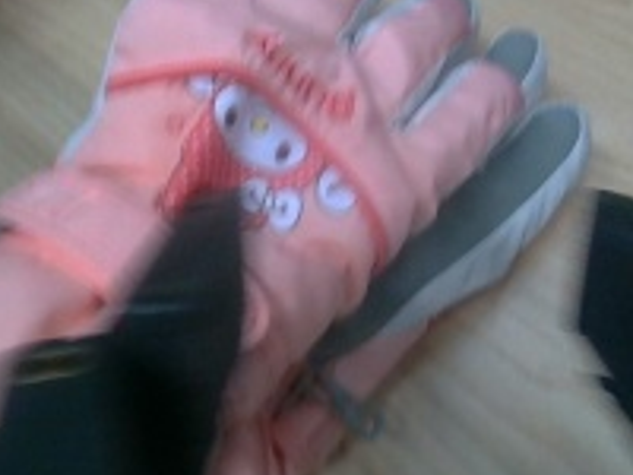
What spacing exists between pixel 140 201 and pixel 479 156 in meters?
0.092

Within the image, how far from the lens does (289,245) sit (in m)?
0.160

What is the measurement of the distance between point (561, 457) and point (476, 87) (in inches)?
4.22

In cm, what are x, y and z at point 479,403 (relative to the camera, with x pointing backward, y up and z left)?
(-20.3, -4.9, -4.8)

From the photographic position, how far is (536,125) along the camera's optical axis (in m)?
0.222

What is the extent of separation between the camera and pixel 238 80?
0.544 ft

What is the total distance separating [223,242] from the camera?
8.7 centimetres

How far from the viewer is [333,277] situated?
16.1 cm

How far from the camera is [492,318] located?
21.6 centimetres

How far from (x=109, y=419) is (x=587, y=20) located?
0.268 metres

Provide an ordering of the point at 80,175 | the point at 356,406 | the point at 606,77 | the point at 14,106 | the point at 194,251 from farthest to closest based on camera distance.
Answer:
the point at 14,106, the point at 606,77, the point at 356,406, the point at 80,175, the point at 194,251

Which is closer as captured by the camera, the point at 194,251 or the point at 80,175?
the point at 194,251

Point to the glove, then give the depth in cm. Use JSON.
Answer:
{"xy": [264, 178], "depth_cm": 16.7}

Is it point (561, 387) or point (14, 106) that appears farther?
point (14, 106)

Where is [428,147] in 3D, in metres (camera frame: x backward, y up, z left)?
(-0.177, 0.024, -0.029)

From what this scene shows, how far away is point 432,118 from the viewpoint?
0.600 ft

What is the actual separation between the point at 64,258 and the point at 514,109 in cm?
12.8

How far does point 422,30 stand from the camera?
0.194 meters
